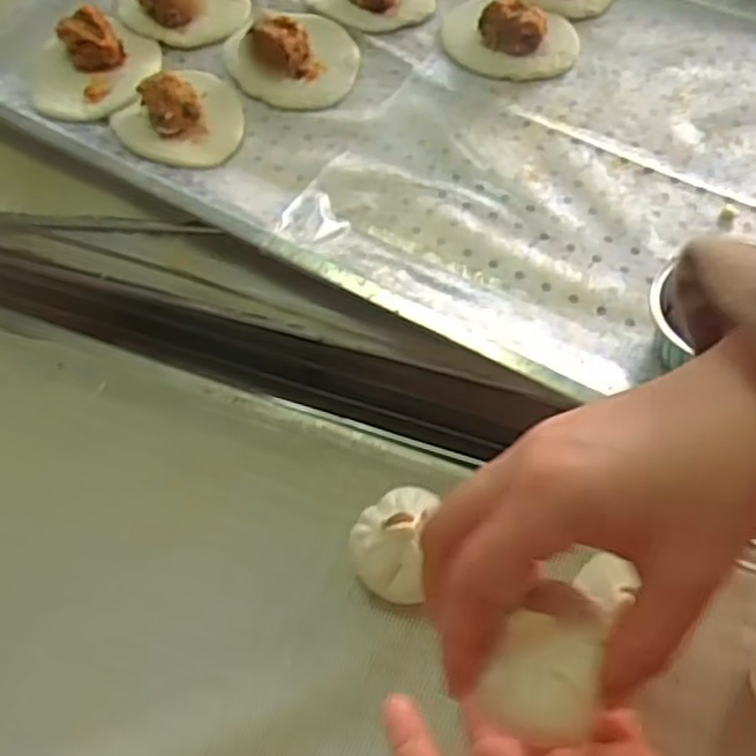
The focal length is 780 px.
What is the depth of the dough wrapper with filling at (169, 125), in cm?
50.7
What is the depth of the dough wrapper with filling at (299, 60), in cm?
53.7
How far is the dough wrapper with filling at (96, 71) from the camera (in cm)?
52.6
